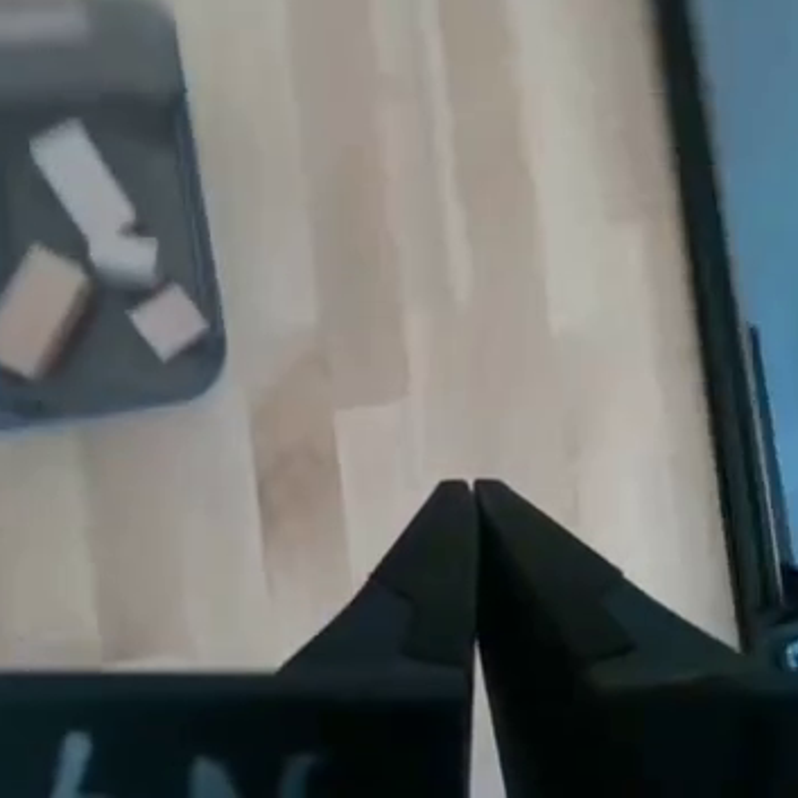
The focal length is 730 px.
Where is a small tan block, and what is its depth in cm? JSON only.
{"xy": [37, 310], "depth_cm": 36.0}
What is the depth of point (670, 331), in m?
0.467
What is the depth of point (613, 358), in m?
0.458
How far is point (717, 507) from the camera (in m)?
0.468
